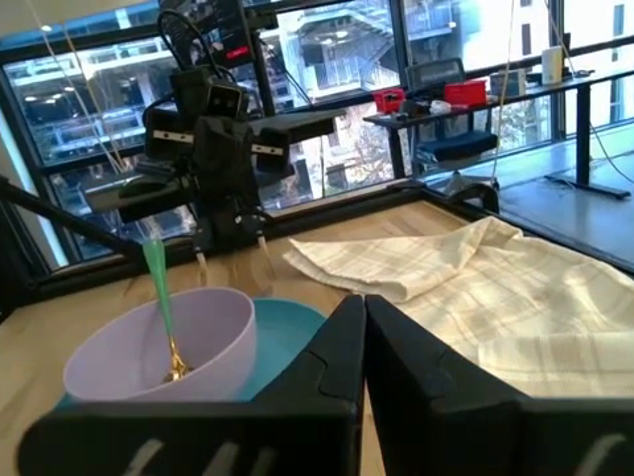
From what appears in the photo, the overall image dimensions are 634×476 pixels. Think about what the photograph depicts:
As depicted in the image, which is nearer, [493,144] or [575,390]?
[575,390]

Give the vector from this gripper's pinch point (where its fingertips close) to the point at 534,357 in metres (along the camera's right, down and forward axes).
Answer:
(0.152, 0.072, 0.211)

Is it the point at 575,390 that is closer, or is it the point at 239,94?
the point at 575,390

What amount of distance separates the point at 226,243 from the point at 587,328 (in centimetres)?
56.0

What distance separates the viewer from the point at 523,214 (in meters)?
2.922

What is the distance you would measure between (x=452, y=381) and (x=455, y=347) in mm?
335

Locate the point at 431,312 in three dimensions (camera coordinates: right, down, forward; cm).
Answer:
(11.6, 7.6, 43.3)

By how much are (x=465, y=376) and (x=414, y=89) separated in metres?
2.980

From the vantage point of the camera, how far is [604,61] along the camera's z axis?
12.739 feet

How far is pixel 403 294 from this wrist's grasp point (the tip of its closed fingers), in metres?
0.362

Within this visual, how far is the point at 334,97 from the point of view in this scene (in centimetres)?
359.3

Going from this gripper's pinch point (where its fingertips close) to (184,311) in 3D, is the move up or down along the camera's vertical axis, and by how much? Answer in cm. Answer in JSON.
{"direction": "down", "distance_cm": 5.1}

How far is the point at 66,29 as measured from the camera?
126.35 inches

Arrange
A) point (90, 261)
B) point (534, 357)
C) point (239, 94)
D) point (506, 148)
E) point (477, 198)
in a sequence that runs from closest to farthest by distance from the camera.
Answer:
point (534, 357), point (239, 94), point (477, 198), point (90, 261), point (506, 148)

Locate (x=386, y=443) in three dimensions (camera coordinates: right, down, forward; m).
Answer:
(0.013, 0.039, 0.081)

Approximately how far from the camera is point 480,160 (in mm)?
3340

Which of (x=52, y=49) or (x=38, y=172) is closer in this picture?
(x=52, y=49)

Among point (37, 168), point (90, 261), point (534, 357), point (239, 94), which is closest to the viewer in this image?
point (534, 357)

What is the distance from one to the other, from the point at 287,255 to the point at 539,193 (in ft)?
10.429

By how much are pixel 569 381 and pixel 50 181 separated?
405.5 centimetres

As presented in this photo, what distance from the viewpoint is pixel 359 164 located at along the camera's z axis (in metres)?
3.638

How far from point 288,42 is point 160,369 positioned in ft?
11.393

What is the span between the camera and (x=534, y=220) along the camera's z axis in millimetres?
2809

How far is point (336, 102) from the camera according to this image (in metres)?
3.606

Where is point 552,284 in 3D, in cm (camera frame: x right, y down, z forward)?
(23.9, 4.7, 42.6)

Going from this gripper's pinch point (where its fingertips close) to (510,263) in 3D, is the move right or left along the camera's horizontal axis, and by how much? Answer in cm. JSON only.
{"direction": "right", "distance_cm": 21.3}

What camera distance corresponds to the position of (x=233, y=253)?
0.750 m
